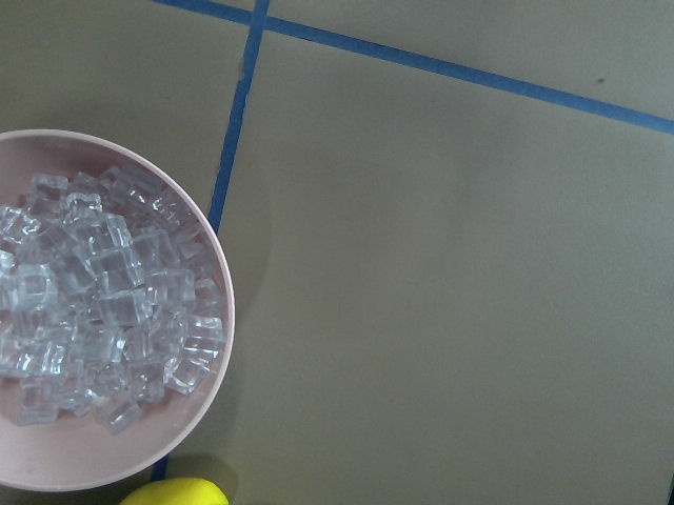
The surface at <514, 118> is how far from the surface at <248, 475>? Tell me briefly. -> Around 0.341 m.
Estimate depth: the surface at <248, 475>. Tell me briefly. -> The depth is 0.376 m.
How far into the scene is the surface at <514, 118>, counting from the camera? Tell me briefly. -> The depth is 0.369 m.
